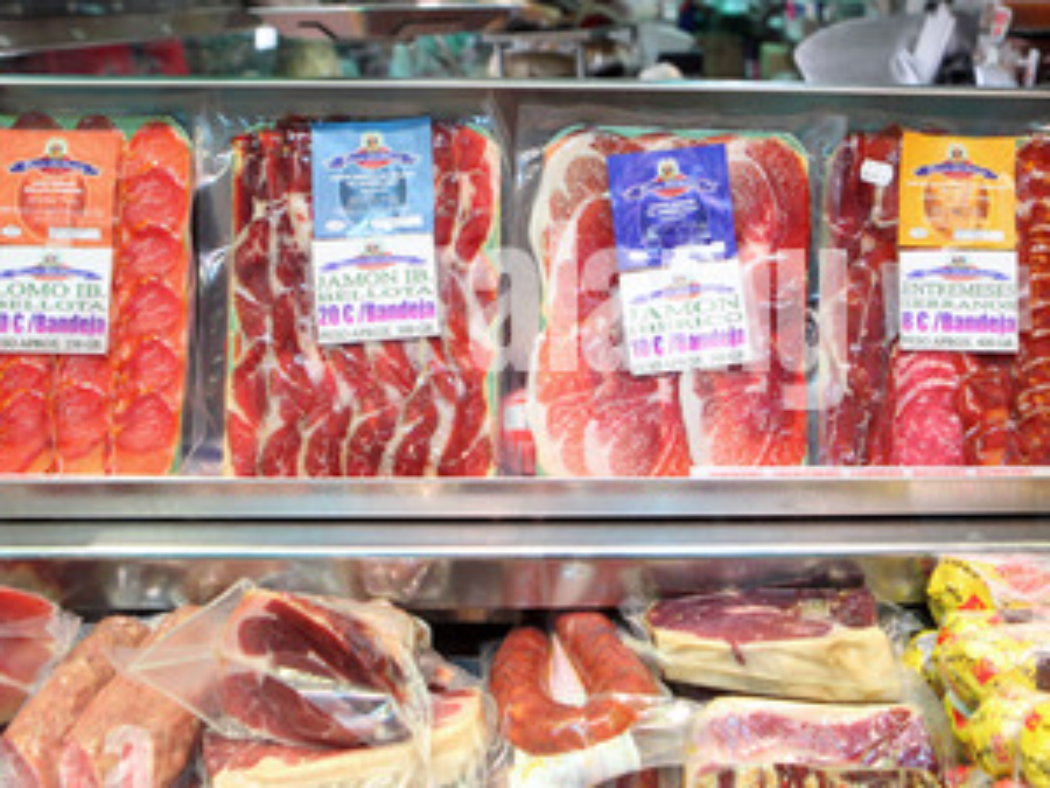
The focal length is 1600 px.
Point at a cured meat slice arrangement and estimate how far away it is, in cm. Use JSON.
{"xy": [50, 386], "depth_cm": 123.0}
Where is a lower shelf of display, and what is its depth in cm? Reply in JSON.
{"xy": [642, 499], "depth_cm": 121.5}
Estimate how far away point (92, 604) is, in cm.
119.4
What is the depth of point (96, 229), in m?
1.222
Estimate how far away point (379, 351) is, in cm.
124.0
